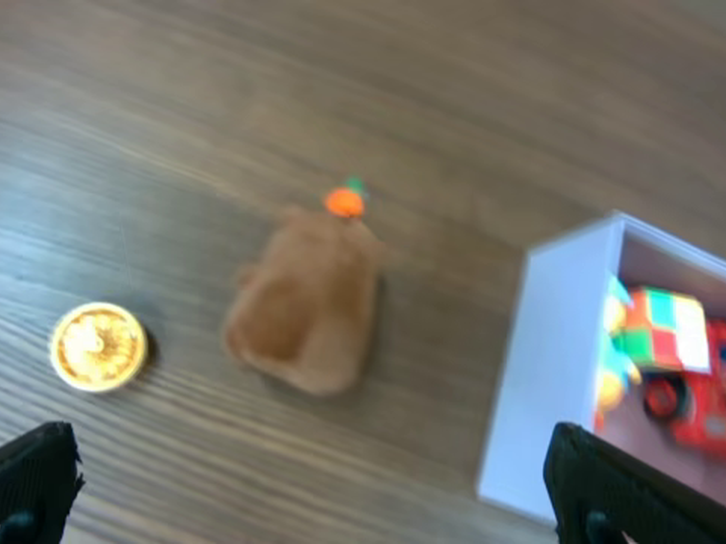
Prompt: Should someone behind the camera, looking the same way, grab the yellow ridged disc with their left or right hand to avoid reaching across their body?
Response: left

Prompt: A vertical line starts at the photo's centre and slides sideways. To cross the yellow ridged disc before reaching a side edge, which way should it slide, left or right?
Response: left

